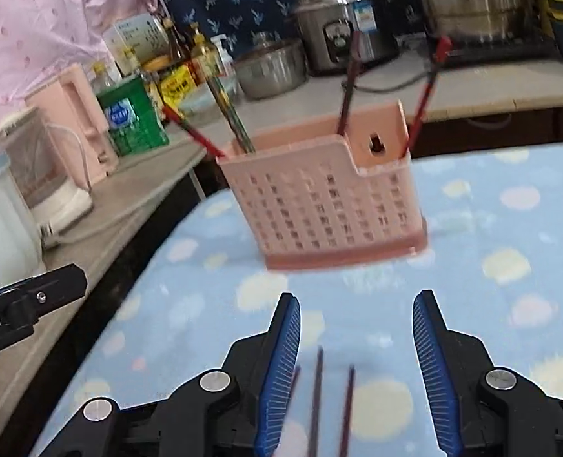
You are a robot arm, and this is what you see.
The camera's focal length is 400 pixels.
The pink perforated plastic holder at 328,199 and the point at 554,321: which of them is farther from the lens? Reply in plain English.
I'd go with the pink perforated plastic holder at 328,199.
The point at 437,359 and the point at 371,390: which of them is farther from the lens? Reply in plain English.
I'd go with the point at 371,390.
The point at 259,259 and the point at 467,407: which of them is farther from the lens? Reply in plain English.
I'd go with the point at 259,259.
The point at 450,416 and the point at 415,7: which of them is farther from the lens? Reply in plain English.
I'd go with the point at 415,7.
Estimate the distance that separates the pink perforated plastic holder at 328,199 and the point at 467,407. Report lengths in centimeters. A rough figure will do. Reply in plain English.
About 32 cm.
